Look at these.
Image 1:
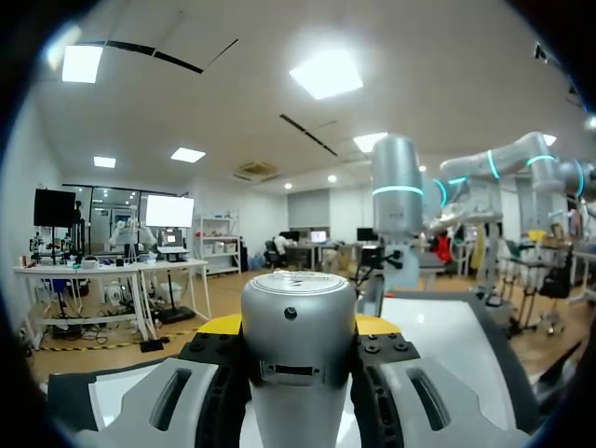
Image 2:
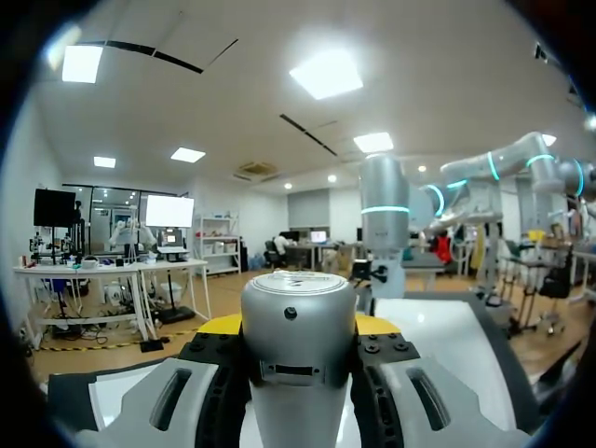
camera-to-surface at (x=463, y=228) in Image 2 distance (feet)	12.3
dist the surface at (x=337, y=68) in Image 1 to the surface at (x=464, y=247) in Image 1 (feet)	15.6
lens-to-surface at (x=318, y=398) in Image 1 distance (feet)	0.2
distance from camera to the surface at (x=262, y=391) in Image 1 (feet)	0.2
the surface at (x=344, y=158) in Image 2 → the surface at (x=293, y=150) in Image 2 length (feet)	3.7
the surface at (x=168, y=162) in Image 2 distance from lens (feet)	11.0
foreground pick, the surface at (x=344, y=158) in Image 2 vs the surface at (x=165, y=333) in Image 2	surface at (x=165, y=333) in Image 2
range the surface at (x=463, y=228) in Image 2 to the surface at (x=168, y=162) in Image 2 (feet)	23.4
